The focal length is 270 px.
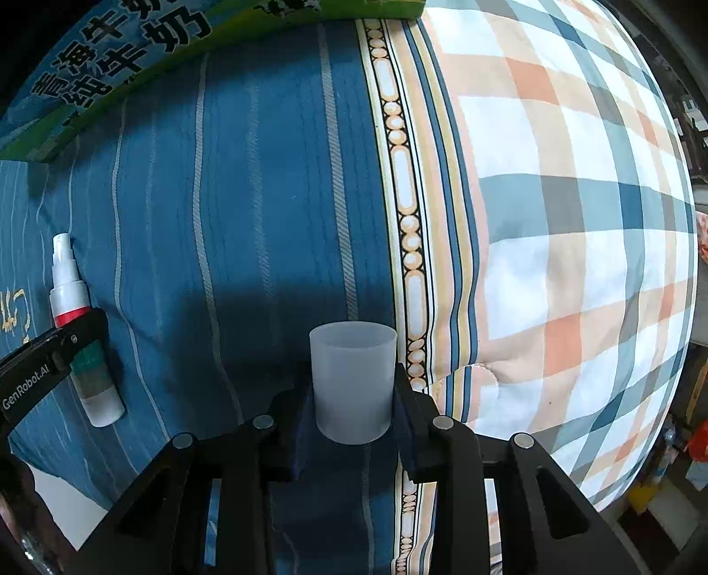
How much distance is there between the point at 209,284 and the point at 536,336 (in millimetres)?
149

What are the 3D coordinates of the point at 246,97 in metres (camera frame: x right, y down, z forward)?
(-0.046, -0.087, 0.087)

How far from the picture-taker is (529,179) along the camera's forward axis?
92mm

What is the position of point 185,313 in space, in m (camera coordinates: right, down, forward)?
(-0.076, 0.007, 0.107)

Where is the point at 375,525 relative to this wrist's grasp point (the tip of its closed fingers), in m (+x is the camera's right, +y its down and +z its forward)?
(0.013, 0.115, 0.004)

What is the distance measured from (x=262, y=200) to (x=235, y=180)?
0.016 meters

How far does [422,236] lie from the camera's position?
0.324 feet

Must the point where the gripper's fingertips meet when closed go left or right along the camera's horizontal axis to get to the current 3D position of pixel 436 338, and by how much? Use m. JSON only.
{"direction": "right", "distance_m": 0.033}

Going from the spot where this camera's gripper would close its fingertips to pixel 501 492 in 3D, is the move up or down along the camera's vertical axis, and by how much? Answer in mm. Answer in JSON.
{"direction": "down", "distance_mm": 21}

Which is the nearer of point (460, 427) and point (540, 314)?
point (460, 427)

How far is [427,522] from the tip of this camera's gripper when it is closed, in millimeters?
125

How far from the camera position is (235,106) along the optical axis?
0.088 m

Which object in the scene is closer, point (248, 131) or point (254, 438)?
point (254, 438)

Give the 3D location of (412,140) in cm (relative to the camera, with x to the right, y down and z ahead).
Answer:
(2.3, -6.1, 9.1)

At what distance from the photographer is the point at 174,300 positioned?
0.347 feet

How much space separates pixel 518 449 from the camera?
2.30 inches

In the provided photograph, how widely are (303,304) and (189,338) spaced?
0.059m

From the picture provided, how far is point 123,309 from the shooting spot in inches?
4.22

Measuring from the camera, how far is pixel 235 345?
10.9 centimetres

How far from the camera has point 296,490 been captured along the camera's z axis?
0.415ft

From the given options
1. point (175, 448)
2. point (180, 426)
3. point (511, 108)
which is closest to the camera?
point (175, 448)

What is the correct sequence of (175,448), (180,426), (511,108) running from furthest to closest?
1. (180,426)
2. (511,108)
3. (175,448)

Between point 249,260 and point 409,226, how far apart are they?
63mm

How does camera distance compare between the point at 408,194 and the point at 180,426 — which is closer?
the point at 408,194

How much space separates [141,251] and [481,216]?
155mm

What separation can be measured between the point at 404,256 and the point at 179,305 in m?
0.101

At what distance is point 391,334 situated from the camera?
91 millimetres
